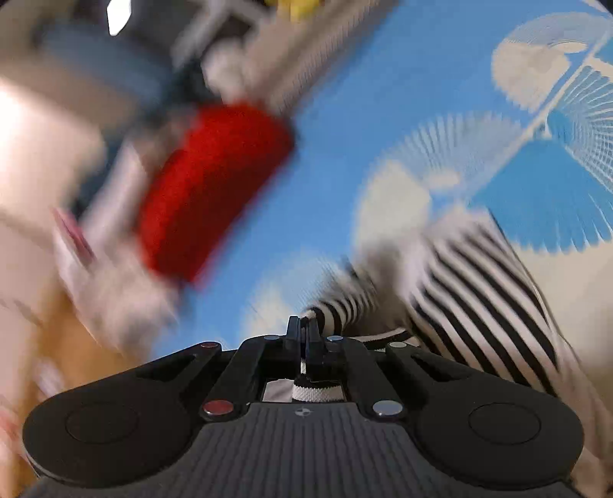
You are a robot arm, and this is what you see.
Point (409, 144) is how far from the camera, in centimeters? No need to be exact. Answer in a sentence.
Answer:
The distance between the lens and point (409, 144) is 38 cm.
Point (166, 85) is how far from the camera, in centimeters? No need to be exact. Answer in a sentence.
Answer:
The distance between the lens and point (166, 85) is 64 cm.
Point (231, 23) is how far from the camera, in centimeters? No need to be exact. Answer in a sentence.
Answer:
The distance between the lens and point (231, 23) is 134 cm.
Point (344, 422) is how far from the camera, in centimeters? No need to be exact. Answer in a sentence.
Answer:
The distance between the lens and point (344, 422) is 5 cm.
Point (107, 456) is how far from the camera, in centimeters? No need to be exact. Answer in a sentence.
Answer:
The distance between the lens and point (107, 456) is 3 cm.
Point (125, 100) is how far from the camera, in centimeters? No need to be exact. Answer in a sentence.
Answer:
The distance between the lens and point (125, 100) is 122 cm.
